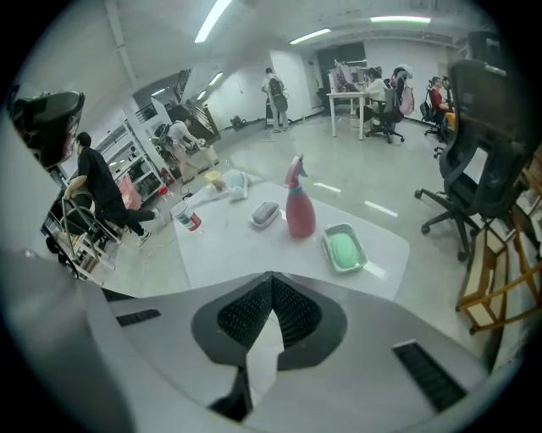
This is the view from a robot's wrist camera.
> I'm checking: the soap at (345,249) further than 0.2 m from the camera?
A: No B: Yes
B
> dist the soap at (345,249) to the dish at (326,244)?
A: 0.068 m B: 0.048 m C: 0.034 m
B
> How much distance separates the camera from the dish at (326,244)?
A: 2.174 m B: 0.304 m C: 1.128 m D: 0.586 m
B
> Between point (363,168) and point (173,117), how much farther out is the latter?
A: 2.402 m B: 7.762 m C: 13.955 m D: 4.318 m
A
> please estimate depth for point (318,129)
A: 1.264 m B: 2.531 m
B
> Find which of point (217,232) and point (343,176) lies farther from the camera.
A: point (343,176) B: point (217,232)
A
> What's the camera's distance to point (196,132)?
A: 2.146 m B: 4.295 m
B
